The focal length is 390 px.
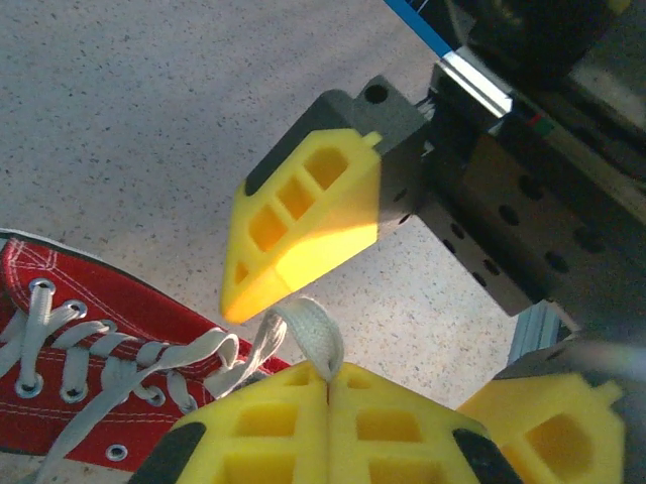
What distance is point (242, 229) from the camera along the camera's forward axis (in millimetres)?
109

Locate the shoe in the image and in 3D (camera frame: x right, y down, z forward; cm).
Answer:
[71, 343], at (-10.4, 4.2, 16.0)

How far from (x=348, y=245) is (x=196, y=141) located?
0.21m

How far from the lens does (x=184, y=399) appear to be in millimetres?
156

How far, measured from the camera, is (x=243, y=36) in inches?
14.71

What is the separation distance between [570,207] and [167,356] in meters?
0.15

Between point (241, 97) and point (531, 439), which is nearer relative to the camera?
point (531, 439)

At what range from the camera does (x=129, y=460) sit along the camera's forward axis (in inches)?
6.33

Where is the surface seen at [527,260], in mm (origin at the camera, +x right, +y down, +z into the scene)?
(58, 5, 111)

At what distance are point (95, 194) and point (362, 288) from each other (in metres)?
0.20

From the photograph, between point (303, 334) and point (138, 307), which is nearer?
point (303, 334)

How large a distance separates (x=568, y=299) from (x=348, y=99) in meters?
0.08

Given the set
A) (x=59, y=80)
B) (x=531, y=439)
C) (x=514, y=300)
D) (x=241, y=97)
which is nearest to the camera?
(x=531, y=439)

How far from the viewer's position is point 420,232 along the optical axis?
37.3 cm

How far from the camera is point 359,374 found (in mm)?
82

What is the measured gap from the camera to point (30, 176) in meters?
0.23

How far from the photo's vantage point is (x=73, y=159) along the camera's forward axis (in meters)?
0.24

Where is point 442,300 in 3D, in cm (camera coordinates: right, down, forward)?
(10.5, 5.3, 34.6)
